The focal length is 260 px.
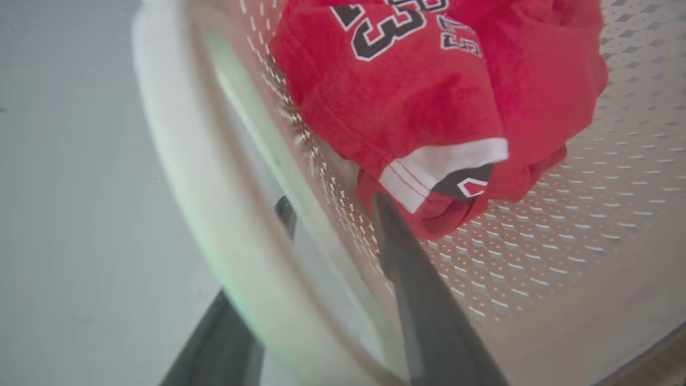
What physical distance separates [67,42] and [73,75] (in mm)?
24

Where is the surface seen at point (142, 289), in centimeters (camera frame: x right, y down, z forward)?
(-17.5, 9.2, 22.4)

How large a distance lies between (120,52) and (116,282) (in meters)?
0.19

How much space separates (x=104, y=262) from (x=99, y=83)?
0.15 metres

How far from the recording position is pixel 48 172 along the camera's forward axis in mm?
197

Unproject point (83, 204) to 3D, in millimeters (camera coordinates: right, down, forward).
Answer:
(-210, 16, 205)

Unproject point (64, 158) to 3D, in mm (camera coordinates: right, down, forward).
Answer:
(-219, -20, 197)

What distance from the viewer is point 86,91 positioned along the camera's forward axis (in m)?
0.19

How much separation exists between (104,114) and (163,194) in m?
0.07

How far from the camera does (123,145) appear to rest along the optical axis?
0.20 metres

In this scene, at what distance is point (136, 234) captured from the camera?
0.21m

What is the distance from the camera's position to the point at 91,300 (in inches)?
8.78

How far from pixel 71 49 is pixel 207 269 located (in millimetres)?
197

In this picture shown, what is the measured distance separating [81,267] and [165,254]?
2.97 inches

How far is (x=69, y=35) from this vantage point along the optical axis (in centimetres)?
17.9

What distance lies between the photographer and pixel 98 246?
21.3cm

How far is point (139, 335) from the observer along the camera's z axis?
9.16 inches

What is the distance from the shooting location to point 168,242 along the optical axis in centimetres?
21.8
